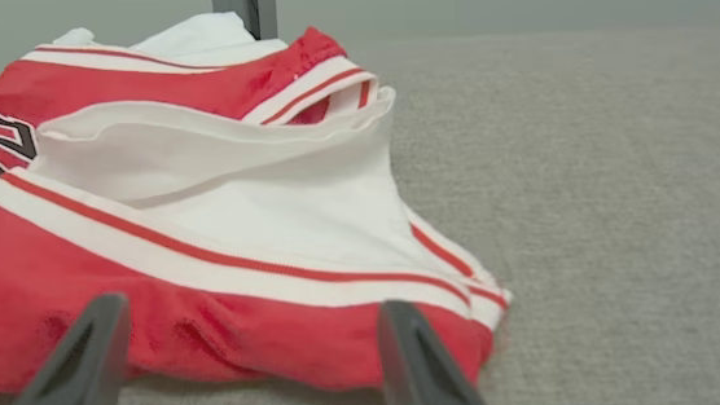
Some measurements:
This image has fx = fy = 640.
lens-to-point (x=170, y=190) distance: 198 mm
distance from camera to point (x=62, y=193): 189 mm
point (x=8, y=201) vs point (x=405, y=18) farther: Point (x=405, y=18)
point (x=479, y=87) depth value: 313 mm
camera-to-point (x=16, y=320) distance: 149 mm
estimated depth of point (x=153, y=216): 188 mm
